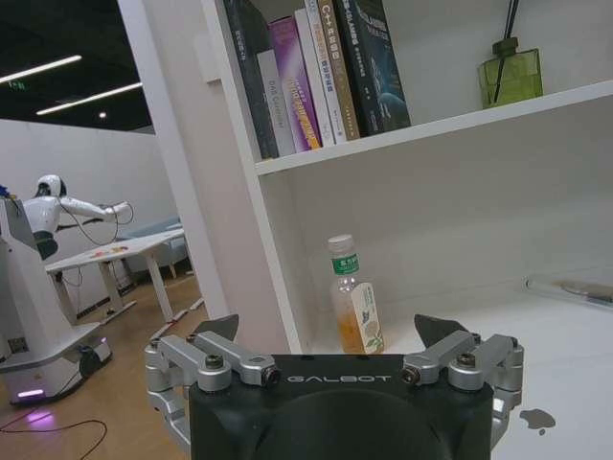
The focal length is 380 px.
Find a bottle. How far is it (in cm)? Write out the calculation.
Location: (358, 325)
Opposite edges: (331, 299), (373, 291)
Size in pixels = √((373 − 331)² + (299 − 291)²) = 43 px
True size ≈ 6.6 cm
Depth = focal length × true size / size in pixels = 380 × 6.6 / 43 = 58.3 cm
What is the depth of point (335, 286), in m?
0.601
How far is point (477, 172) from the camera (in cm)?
72.8
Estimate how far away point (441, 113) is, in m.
0.710
